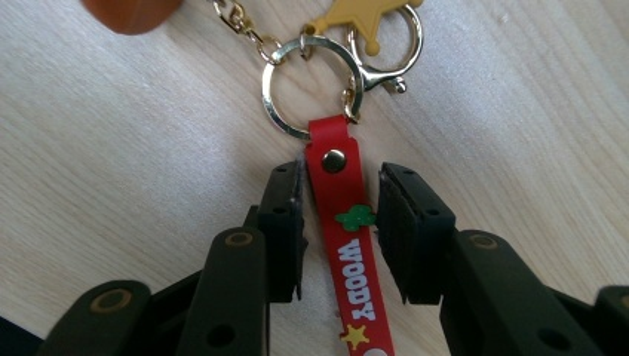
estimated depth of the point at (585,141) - 11.9 centimetres.
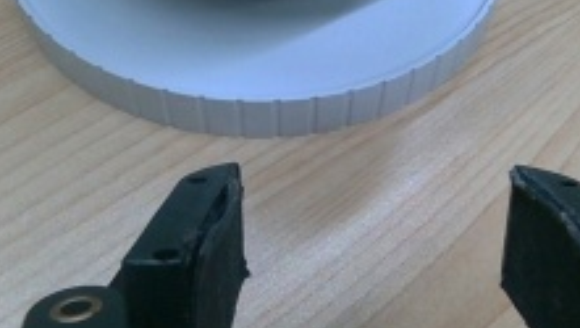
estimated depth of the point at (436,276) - 14.3 centimetres.
